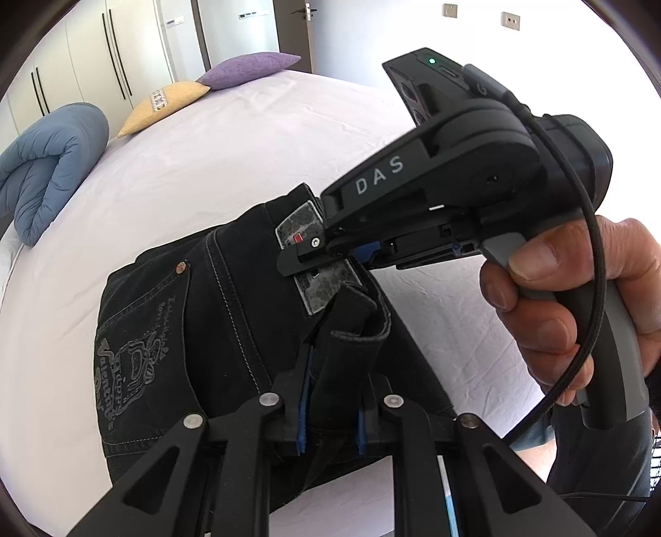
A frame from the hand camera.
### Next, the distance between pixel (479, 308) and pixel (430, 240).
a. 21 centimeters b. 12 centimeters
b. 12 centimeters

### what depth is pixel (479, 308) at
a. 9 centimeters b. 19 centimeters c. 42 centimeters
b. 19 centimeters

### Find the depth of pixel (435, 320).
a. 9 centimeters b. 38 centimeters c. 19 centimeters d. 78 centimeters
c. 19 centimeters

### In this image, is pixel (426, 438) over 12 centimeters away from the camera?
a. No b. Yes
a. No

### the depth at pixel (117, 241)?
a. 19 centimeters b. 28 centimeters
b. 28 centimeters

### Where along the depth axis is pixel (237, 174), counting from the camera?
a. 11 centimeters b. 22 centimeters c. 15 centimeters d. 32 centimeters
d. 32 centimeters

### Which one's further back, pixel (430, 240) or pixel (183, 98)?
a. pixel (430, 240) b. pixel (183, 98)
b. pixel (183, 98)

### Find the real distance, not the image one, between pixel (117, 241) and pixel (435, 320).
a. 156 centimeters b. 81 centimeters c. 301 centimeters d. 42 centimeters
d. 42 centimeters

